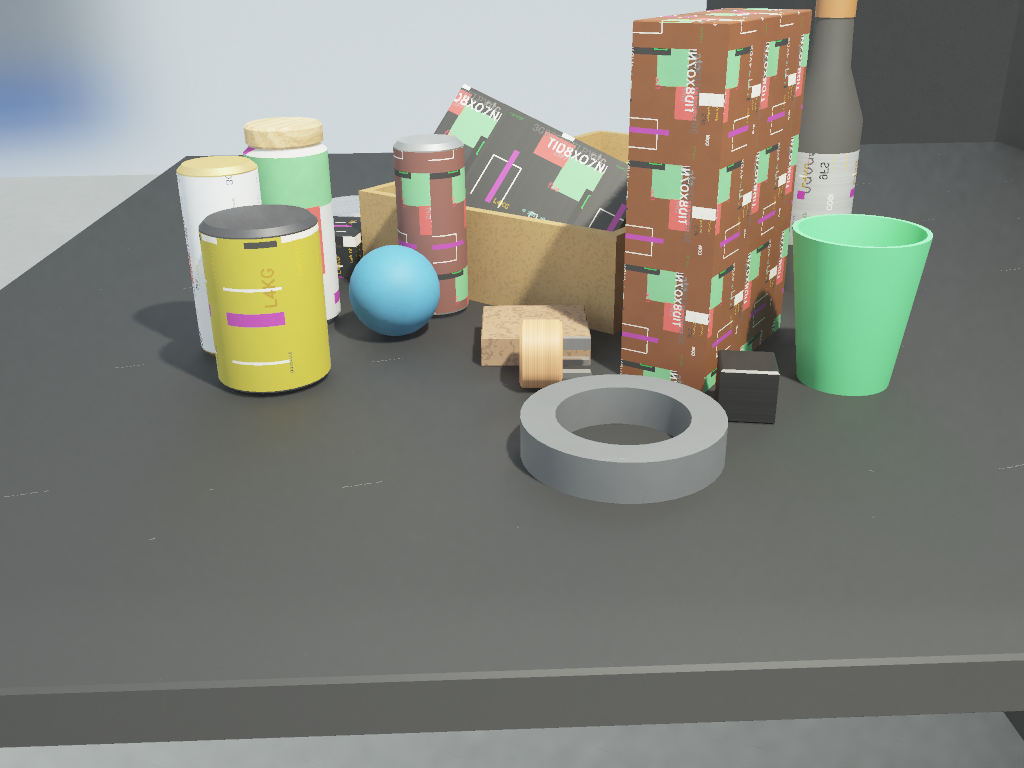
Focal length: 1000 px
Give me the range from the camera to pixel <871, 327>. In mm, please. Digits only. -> 612
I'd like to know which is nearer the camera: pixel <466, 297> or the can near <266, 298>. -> can near <266, 298>
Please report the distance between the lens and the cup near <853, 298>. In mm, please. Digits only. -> 604
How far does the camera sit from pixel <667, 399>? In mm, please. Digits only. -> 582
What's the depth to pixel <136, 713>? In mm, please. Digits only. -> 396
